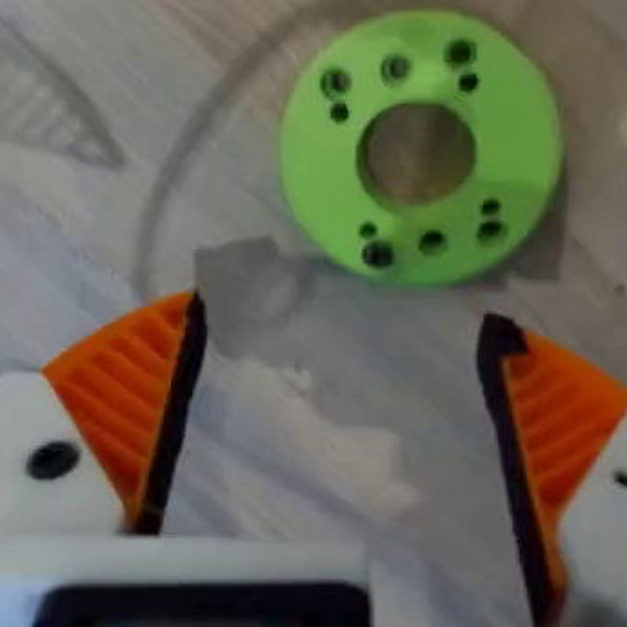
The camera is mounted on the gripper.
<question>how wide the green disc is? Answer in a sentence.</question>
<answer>To fit around the green disc, the fingers should spread 86 mm.</answer>
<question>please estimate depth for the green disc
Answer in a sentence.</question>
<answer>From the look of it, the green disc is 222 mm from the camera.</answer>
